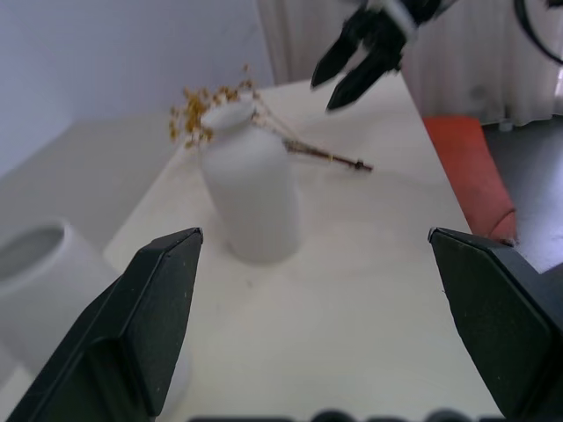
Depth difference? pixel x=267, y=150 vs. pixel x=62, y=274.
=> 11.3 centimetres
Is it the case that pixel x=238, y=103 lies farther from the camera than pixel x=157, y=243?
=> Yes
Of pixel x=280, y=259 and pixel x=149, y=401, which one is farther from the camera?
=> Pixel x=280, y=259
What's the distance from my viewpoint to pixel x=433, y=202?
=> 34.5 centimetres
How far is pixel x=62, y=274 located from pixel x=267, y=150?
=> 16.9 centimetres
